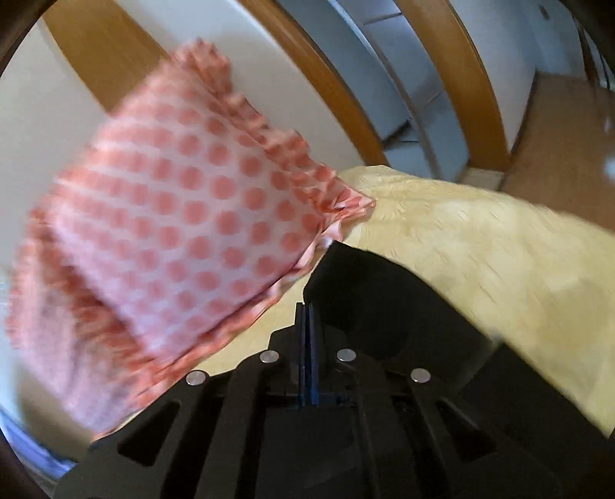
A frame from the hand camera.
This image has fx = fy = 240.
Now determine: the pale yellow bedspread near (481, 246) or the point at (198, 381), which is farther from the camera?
The pale yellow bedspread near (481, 246) is the more distant one.

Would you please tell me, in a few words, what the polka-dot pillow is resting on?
A pale yellow bedspread

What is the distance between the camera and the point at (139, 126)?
Estimated at 21.4 cm.

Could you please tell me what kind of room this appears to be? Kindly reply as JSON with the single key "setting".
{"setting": "bedroom"}

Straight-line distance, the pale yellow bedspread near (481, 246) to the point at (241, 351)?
Just about 28.1 cm.

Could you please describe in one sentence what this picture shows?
A dark gripper is held over a bed with a pale yellow cover, near a pink polka-dot pillow with ruffled edges, with a wooden floor visible in the background.

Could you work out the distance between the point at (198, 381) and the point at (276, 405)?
They're about 2.7 cm apart.

